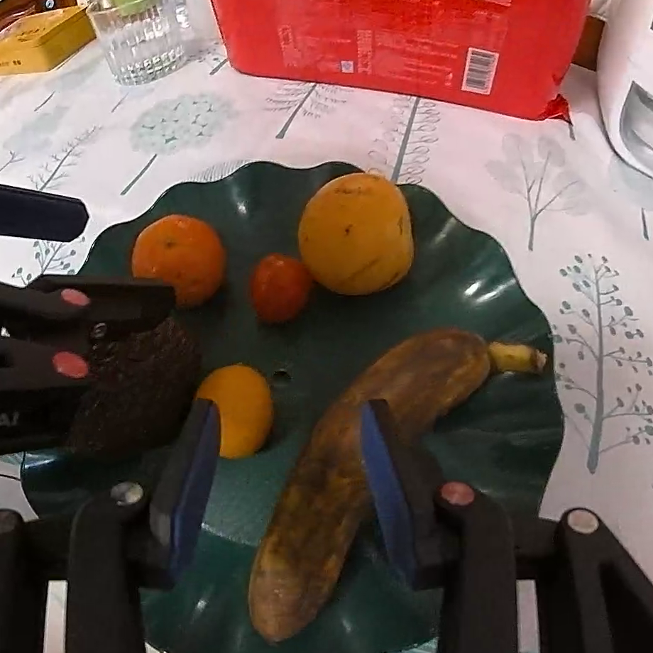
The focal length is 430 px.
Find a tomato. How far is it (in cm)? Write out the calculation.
Pixel: (278, 287)
Opposite edges: (267, 323), (289, 257)
Size in pixels = sqrt((289 - 267)^2 + (323 - 257)^2) = 70 px
Real size: about 3.1 cm
Depth = focal length * real size / size in pixels = 430 * 3.1 / 70 = 19.0 cm
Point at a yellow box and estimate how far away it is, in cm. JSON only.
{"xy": [33, 44], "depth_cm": 39.1}
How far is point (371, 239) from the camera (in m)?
0.174
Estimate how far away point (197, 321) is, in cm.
20.9
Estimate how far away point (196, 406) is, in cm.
11.2
